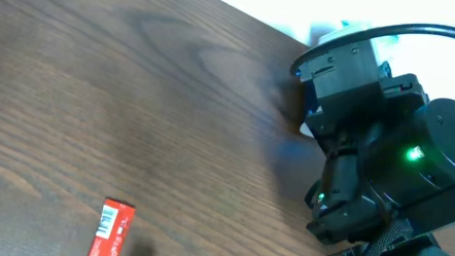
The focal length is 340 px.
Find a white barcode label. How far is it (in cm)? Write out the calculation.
Location: (108, 219)
Edges: (102, 237), (111, 207)
Size in pixels = √((111 − 102)² + (237 − 207)²) = 31 px
Real size ≈ 3.2 cm
Distance from the camera = focal length × real size ÷ size in pixels = 340 × 3.2 ÷ 31 = 35.1 cm
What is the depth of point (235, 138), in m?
0.431
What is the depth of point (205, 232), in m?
0.387
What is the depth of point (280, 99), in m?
0.469
